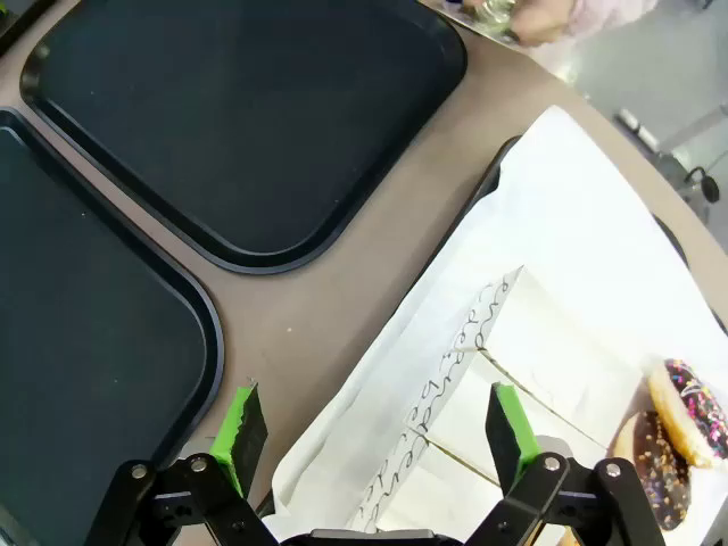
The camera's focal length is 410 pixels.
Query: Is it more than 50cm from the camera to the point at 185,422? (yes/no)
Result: no
